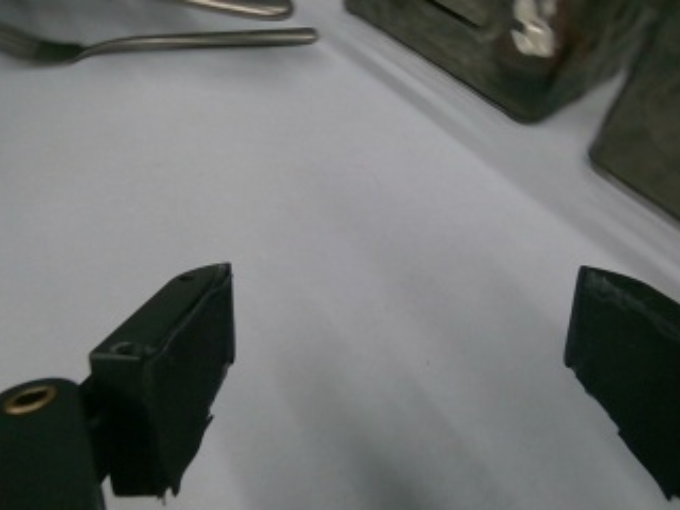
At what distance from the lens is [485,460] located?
0.128m

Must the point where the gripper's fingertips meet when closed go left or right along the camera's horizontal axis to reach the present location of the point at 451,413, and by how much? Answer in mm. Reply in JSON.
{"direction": "right", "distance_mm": 21}

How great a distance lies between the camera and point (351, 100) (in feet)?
0.738

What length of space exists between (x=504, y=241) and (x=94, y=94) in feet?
0.700

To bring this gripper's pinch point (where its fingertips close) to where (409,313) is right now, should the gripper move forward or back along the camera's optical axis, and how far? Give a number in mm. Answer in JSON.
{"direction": "forward", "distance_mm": 44}

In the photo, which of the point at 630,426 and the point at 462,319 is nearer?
the point at 630,426

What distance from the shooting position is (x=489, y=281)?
0.528ft

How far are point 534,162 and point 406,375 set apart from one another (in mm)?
111

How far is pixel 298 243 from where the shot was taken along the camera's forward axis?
0.576 ft

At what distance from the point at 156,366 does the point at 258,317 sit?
0.094 meters

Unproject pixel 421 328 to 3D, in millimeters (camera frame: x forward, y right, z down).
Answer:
(152, 27, 24)

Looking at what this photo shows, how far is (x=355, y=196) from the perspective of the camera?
18.8 centimetres

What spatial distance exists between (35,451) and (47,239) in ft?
0.514

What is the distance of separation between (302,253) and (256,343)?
0.125 ft

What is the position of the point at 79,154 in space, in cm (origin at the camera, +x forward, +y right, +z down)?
(21.2, -11.8, -4.6)

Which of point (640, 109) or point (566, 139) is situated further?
point (566, 139)

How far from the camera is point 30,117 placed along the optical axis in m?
0.230

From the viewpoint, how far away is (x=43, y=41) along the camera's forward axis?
10.42 inches

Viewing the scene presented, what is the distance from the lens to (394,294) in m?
0.160

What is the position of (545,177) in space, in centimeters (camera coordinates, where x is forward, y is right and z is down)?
(18.9, 8.5, -3.2)

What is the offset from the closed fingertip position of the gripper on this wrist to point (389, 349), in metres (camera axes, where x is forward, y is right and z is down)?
(0.036, 0.004, 0.022)

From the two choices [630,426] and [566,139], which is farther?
[566,139]

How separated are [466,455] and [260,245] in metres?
0.101

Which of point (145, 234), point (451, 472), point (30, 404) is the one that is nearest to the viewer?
point (30, 404)

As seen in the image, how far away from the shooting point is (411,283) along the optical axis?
0.162 meters

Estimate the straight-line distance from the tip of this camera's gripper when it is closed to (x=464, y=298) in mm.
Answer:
55

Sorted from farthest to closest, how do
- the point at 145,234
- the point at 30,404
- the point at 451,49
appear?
the point at 451,49 > the point at 145,234 > the point at 30,404
